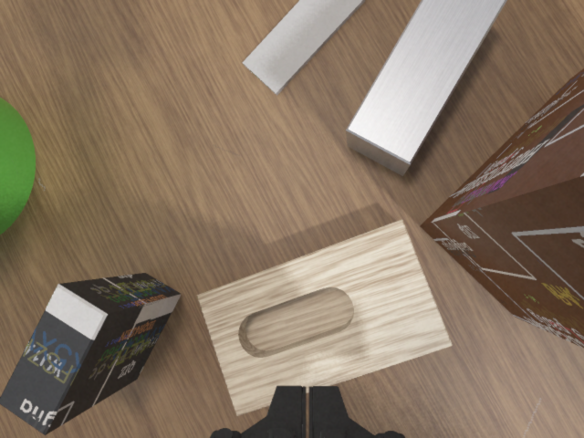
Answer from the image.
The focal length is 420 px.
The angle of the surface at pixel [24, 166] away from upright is 5°.
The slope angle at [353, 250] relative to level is 0°.
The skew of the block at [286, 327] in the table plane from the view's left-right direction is 20°.
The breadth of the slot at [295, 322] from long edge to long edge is 2 centimetres.
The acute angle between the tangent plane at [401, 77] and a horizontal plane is 0°.
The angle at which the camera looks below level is 81°.
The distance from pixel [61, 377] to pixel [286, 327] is 9 centimetres.
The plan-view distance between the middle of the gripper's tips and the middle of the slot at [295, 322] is 2 centimetres.
